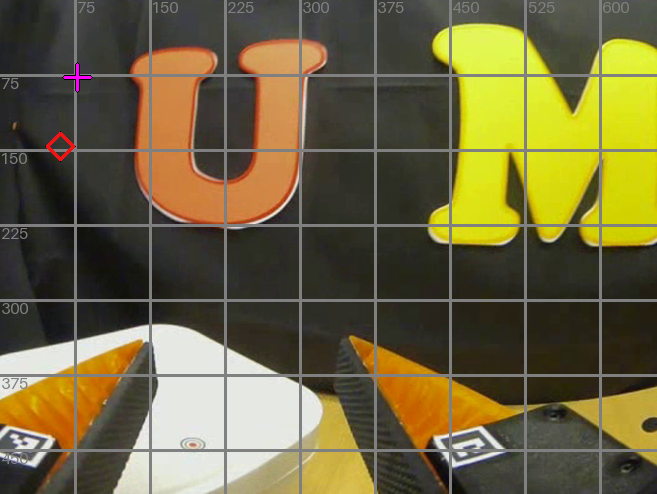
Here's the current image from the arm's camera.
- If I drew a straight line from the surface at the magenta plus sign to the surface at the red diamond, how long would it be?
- 139 mm
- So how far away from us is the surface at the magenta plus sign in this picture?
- 510 mm
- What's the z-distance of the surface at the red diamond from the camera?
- 530 mm
